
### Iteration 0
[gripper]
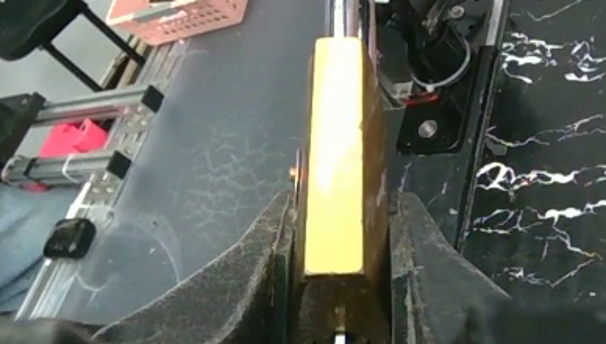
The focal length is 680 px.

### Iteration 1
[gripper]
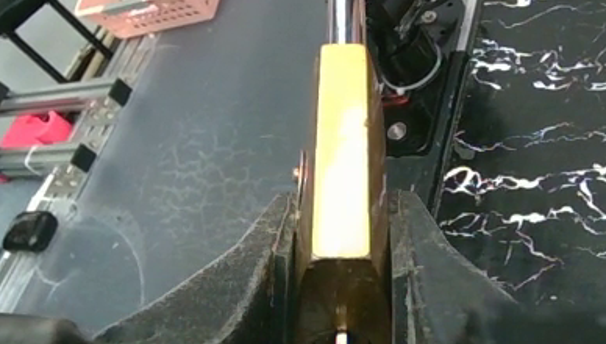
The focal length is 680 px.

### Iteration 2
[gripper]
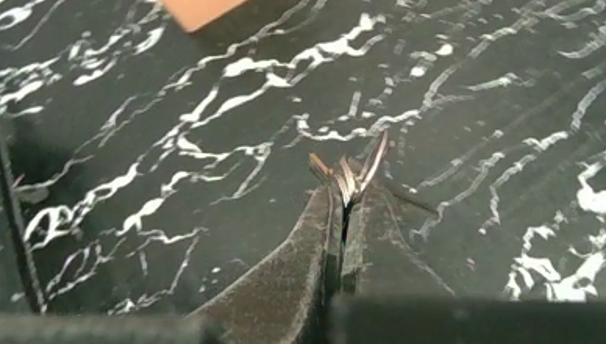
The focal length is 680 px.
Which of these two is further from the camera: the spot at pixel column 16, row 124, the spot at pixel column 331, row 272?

The spot at pixel column 16, row 124 is the more distant one.

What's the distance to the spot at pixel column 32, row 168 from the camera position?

It's about 0.517 metres away.

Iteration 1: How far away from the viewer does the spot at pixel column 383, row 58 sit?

It's roughly 0.627 metres from the lens.

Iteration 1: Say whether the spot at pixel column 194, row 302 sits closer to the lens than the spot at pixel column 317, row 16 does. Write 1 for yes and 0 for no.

1

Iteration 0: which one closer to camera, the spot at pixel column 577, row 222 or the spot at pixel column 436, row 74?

Going with the spot at pixel column 577, row 222.

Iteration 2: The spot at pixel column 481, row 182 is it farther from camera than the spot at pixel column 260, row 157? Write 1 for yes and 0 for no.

0

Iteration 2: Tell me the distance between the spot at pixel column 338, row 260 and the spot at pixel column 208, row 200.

Looks like 0.347 metres.

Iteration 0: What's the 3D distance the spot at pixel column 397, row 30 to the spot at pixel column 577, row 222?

approx 0.227 metres

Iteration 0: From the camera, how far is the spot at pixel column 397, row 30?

I'd say 0.596 metres.

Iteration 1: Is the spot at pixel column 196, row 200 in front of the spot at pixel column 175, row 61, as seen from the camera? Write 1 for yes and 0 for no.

1

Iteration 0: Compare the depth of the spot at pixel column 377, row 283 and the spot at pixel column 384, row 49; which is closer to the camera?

The spot at pixel column 377, row 283 is closest.

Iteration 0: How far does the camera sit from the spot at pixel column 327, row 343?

The spot at pixel column 327, row 343 sits about 0.103 metres away.

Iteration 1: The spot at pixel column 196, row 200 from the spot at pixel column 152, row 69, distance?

Around 0.283 metres.

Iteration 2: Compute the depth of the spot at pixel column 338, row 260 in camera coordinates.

That's 0.102 metres.

